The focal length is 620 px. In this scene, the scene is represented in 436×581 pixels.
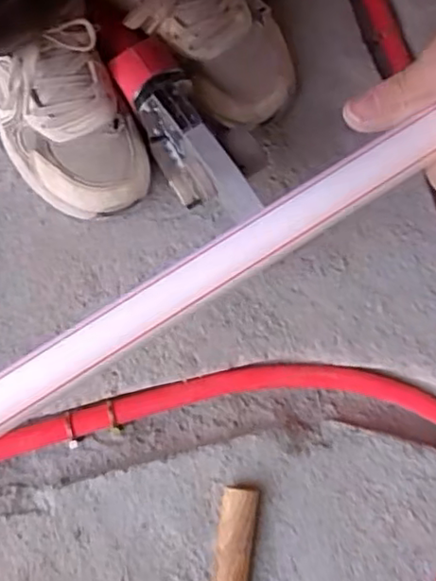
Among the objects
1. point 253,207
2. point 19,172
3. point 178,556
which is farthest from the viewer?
point 19,172

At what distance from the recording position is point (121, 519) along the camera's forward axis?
51.0cm

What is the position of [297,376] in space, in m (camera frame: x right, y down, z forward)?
(0.069, 0.075, 0.546)

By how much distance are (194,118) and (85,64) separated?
0.106m

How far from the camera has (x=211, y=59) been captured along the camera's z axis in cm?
53.1

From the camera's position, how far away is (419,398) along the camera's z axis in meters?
0.549

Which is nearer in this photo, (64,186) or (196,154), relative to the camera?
(196,154)

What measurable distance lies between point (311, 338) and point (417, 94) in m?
0.279

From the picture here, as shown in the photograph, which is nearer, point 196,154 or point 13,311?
point 196,154

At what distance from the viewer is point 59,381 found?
0.941 ft

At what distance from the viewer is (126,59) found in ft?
1.668

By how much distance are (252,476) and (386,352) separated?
156 mm

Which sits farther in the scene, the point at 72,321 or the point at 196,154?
the point at 72,321

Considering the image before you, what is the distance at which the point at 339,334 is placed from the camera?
21.45 inches

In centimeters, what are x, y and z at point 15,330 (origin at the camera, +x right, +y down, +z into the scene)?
(-17.7, 3.4, 53.9)

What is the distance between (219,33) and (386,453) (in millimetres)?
386

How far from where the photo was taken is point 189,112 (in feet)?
1.579

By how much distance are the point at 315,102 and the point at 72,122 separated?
229mm

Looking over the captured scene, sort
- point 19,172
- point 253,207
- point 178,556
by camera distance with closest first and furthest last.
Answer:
1. point 253,207
2. point 178,556
3. point 19,172

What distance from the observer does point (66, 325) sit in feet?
1.777

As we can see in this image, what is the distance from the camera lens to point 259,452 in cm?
52.3

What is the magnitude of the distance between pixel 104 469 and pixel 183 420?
8.0 cm

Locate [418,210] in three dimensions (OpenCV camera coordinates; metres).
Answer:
(0.184, -0.075, 0.570)
